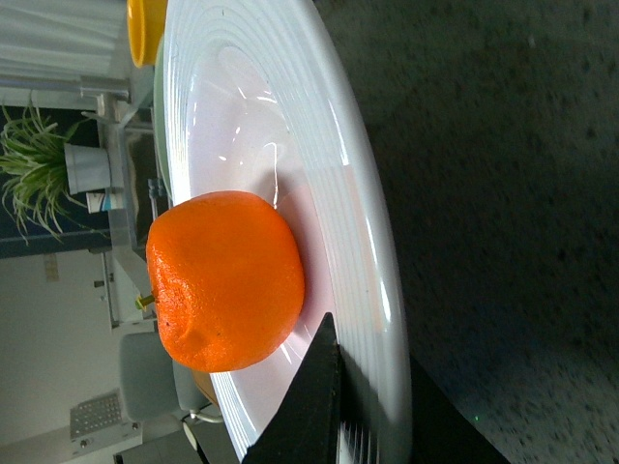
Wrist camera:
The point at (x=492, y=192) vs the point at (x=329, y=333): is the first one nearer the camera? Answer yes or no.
No
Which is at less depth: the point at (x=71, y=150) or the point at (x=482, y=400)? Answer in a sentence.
Of the point at (x=71, y=150) and the point at (x=482, y=400), the shallower in depth is the point at (x=482, y=400).
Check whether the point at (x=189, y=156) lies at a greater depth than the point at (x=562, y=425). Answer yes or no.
Yes
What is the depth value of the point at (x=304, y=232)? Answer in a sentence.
From the lens, the point at (x=304, y=232) is about 15.6 centimeters away.
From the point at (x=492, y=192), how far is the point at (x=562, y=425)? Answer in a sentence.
A straight line from the point at (x=492, y=192) to the point at (x=562, y=425) would be 8.2 centimeters long.
